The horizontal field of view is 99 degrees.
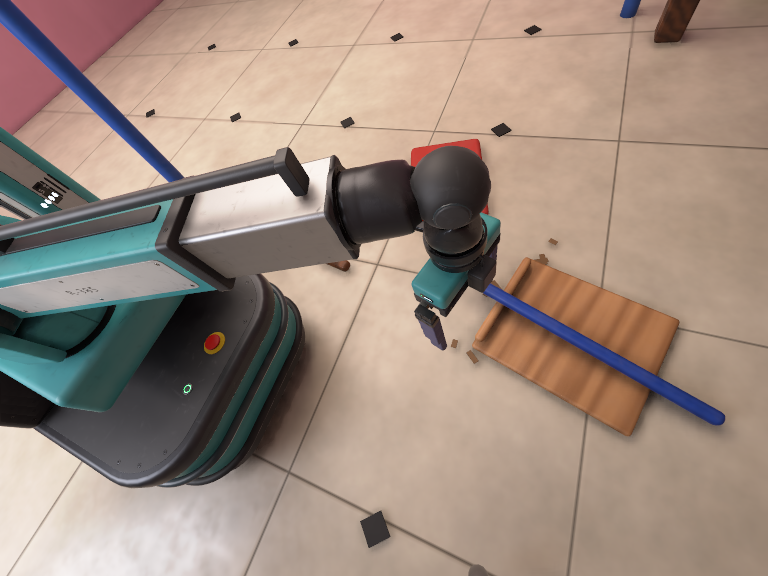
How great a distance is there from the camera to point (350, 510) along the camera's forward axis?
28.66 inches

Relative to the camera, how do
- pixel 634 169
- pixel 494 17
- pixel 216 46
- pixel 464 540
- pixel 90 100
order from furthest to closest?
pixel 216 46 > pixel 494 17 > pixel 634 169 > pixel 90 100 > pixel 464 540

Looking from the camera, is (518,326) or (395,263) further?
(395,263)

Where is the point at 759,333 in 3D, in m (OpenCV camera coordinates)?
(0.811, 0.098, 0.713)

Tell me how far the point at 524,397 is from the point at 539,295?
0.258m

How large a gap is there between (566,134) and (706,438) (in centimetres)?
91.9

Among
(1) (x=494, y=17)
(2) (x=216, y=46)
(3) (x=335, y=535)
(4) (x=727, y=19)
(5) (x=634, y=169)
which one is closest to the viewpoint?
(3) (x=335, y=535)

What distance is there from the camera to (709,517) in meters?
0.598

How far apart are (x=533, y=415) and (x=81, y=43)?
11.556 feet

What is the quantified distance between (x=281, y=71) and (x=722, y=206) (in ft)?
6.203

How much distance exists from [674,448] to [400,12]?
83.53 inches

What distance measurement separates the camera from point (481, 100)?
1266mm

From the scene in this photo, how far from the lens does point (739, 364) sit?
0.695m

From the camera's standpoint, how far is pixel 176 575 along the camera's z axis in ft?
2.441

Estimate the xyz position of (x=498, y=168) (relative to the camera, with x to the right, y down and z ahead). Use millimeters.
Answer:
(378, -394, 1090)

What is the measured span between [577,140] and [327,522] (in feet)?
4.244

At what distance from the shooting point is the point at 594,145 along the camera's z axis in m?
1.047

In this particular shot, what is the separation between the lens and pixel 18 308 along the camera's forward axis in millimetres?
444

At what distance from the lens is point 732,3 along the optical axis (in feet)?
3.966

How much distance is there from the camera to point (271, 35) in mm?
1947

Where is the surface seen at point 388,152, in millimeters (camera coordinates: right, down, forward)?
(17, -511, 1245)

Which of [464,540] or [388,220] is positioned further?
[464,540]

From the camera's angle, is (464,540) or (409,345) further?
(409,345)
